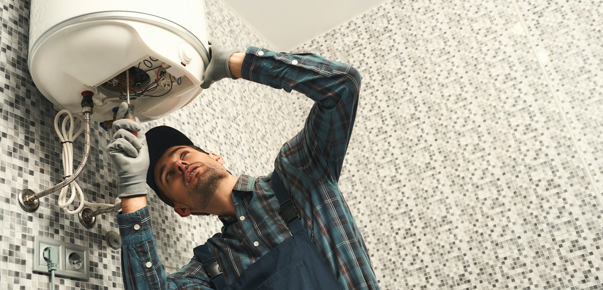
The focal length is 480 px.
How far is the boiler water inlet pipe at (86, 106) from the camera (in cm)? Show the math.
Endpoints: (91, 91), (33, 212)
Real size ≈ 29.8 cm
Size in pixels = sqrt((91 - 33)^2 + (212 - 91)^2) = 134 px
Depth = focal length * real size / size in pixels = 480 * 29.8 / 134 = 106.7 cm
